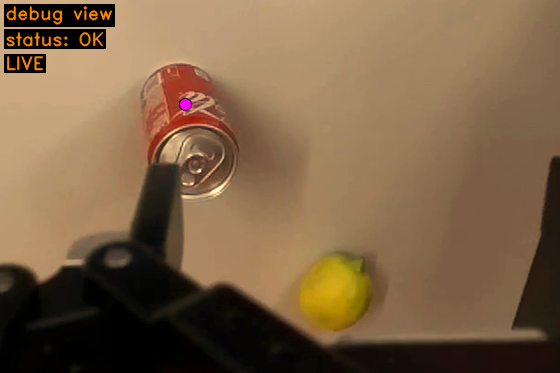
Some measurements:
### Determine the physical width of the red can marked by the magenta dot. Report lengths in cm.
5.4 centimetres

